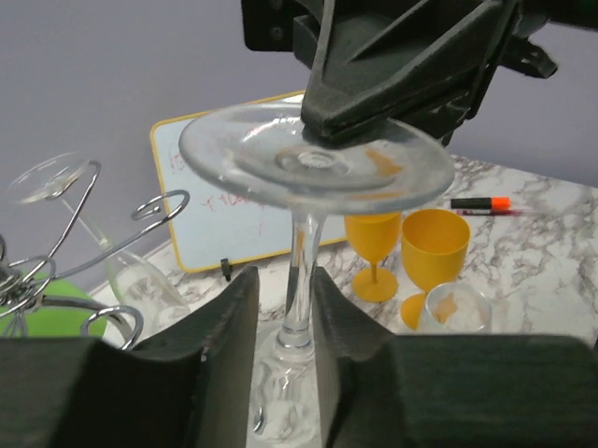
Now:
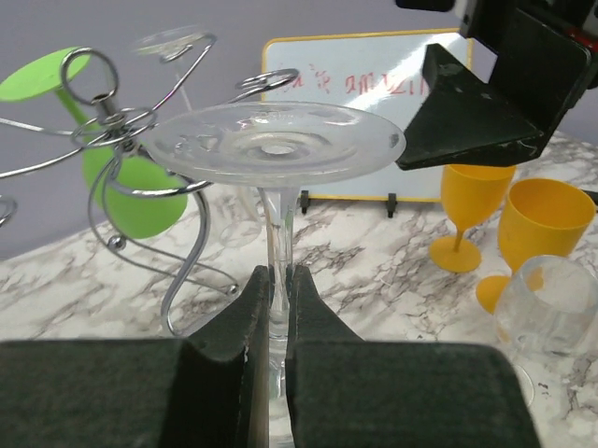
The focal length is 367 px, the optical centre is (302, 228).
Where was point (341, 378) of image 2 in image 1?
on the gripper
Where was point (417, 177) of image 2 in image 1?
[324, 222]
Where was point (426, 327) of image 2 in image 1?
hidden
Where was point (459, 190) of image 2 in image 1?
[361, 234]
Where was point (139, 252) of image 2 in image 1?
hidden
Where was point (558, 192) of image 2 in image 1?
[439, 218]
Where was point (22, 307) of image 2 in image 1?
out of view
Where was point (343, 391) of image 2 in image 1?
on the gripper
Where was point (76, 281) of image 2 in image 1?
out of view
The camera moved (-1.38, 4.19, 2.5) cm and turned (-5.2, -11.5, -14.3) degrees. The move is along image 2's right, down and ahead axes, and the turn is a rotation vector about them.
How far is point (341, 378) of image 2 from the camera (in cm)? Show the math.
Same point in image 1: it moves with the camera, so can't triangulate
Depth ≈ 3.1 cm
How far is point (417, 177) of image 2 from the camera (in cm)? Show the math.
Same point in image 1: (324, 222)
Lens distortion: small
Corrected for the turn = (324, 222) rotated by (5.2, 11.5, 14.3) degrees = (405, 203)
Shift in y = 203 - 177 = 26 px
Pixels from centre = 203 - 228 = -25 px
Depth = (focal length × move down - pixels from centre × move ahead) / shift = (367 × 4.19 - (-25) × 2.5) / 26 = (1537.73 - (-62.5)) / 26 = 1600.23 / 26 = 61.5 cm
